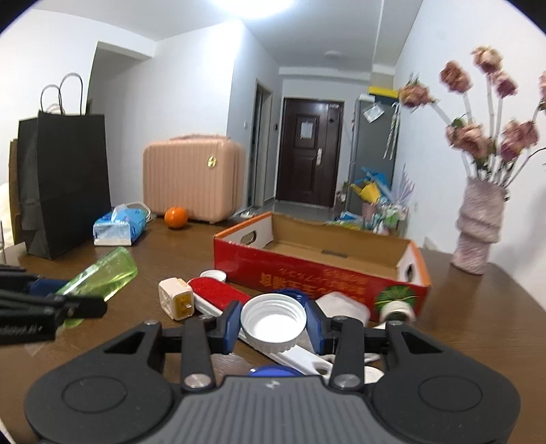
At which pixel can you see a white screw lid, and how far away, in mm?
(273,319), 132 mm

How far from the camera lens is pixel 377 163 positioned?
9.156 ft

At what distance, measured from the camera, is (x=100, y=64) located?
2.671 metres

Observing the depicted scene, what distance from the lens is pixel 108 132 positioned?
3.073 m

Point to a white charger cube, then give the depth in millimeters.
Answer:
[177,299], 288 millimeters

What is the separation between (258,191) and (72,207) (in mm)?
3866

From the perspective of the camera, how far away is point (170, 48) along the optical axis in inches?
96.72

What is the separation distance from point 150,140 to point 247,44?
6.114ft

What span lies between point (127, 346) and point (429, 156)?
195.5 cm

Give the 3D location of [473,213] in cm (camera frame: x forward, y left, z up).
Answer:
(47.6, -48.8, 8.0)

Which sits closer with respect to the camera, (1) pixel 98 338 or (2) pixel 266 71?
(1) pixel 98 338

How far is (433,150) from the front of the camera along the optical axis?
1.403m

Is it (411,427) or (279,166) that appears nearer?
(411,427)

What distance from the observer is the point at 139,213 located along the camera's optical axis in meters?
0.578

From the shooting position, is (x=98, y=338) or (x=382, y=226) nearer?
(x=98, y=338)

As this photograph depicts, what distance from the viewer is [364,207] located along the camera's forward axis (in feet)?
9.065

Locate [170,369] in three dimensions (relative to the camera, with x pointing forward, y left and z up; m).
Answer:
(0.221, 0.105, -0.125)

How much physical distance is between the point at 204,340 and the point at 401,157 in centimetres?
289.2

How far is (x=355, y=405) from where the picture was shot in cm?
4.7
